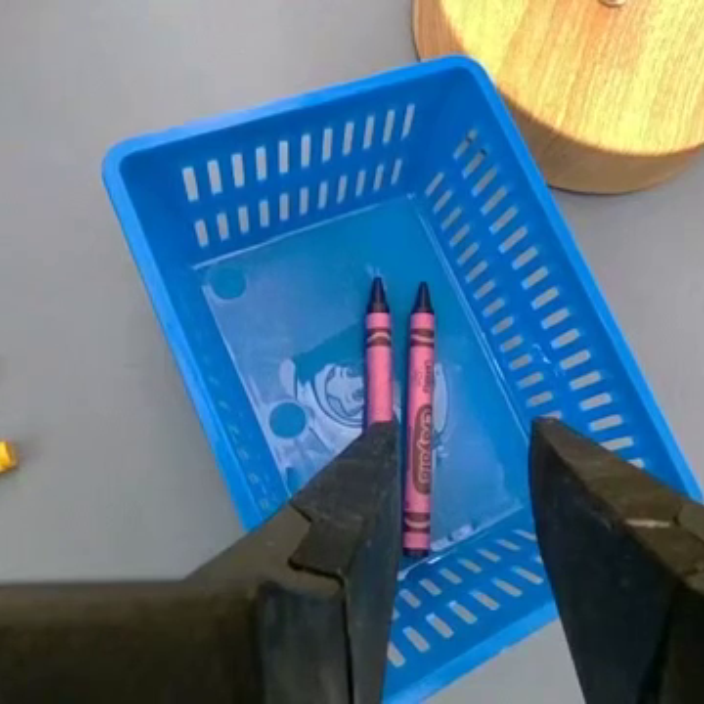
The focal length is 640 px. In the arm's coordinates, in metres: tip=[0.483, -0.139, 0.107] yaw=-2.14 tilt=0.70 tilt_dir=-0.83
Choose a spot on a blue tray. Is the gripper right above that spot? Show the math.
Blue tray: pixel (362, 255)
Where the gripper would land: (362, 503)
Gap right in the picture ≈ -0.002 m
Gap up in the picture ≈ 0.085 m
Picture right, in the arm's axes = (cos(yaw), sin(yaw)) = (cos(-2.14), sin(-2.14)) = (-0.539, -0.842)
Picture up, in the arm's axes = (-sin(yaw), cos(yaw)) = (0.842, -0.539)
Move = gap right * picture right + gap up * picture up = -0.002 * (-0.539, -0.842) + 0.085 * (0.842, -0.539) = (0.073, -0.044) m
Target = tip + move = (0.483, -0.139) + (0.073, -0.044) = (0.556, -0.183) m
Distance to move = sqrt(0.073^2 + (-0.044)^2) = 0.085 m
Lined up (within 0.02 m)? 0.085 >= 0.02, so no
